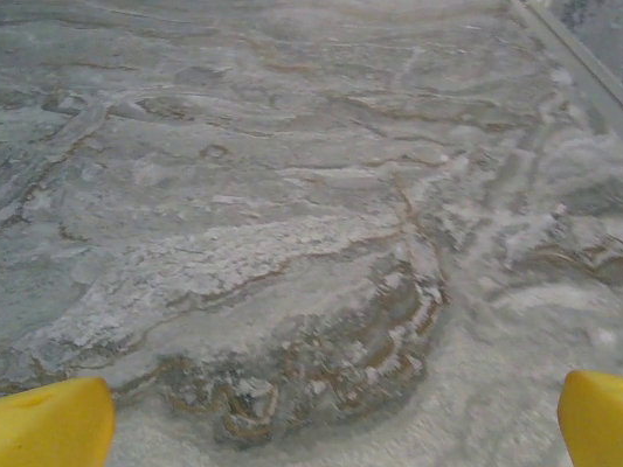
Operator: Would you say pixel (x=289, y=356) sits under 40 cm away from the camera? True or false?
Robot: True.
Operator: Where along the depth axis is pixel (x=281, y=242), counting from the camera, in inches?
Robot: It's 8.2 in away.
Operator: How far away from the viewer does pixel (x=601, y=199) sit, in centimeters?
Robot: I'd say 22.4 cm.
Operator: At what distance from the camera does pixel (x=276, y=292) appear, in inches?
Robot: Roughly 7.6 in.
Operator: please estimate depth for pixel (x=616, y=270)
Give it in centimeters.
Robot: 19.7 cm or so.
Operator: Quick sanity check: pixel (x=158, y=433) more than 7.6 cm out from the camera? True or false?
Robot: True.
